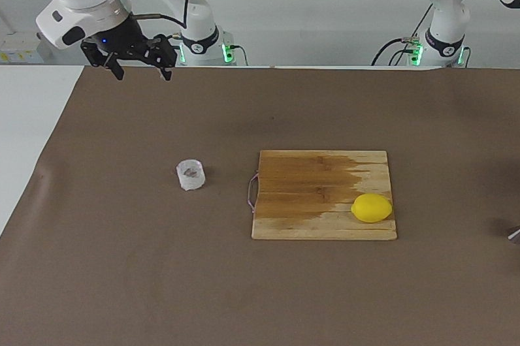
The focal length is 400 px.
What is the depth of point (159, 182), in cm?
99.8
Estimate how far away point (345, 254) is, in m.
0.897
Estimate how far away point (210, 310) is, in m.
0.823
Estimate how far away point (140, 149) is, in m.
1.057
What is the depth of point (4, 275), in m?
0.858
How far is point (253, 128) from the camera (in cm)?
110.4
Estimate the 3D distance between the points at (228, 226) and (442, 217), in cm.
50.4
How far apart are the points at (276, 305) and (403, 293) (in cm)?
26.7
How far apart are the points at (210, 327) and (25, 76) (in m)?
0.965
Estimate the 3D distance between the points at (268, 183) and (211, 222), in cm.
16.0
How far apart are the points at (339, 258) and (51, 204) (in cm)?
69.4
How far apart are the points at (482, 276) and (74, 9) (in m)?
0.899
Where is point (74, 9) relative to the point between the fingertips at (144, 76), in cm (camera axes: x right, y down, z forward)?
-0.5, -5.7, -21.2
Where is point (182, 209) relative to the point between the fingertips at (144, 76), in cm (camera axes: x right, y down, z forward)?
1.0, 28.8, 19.2
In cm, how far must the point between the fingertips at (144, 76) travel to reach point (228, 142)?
34.9
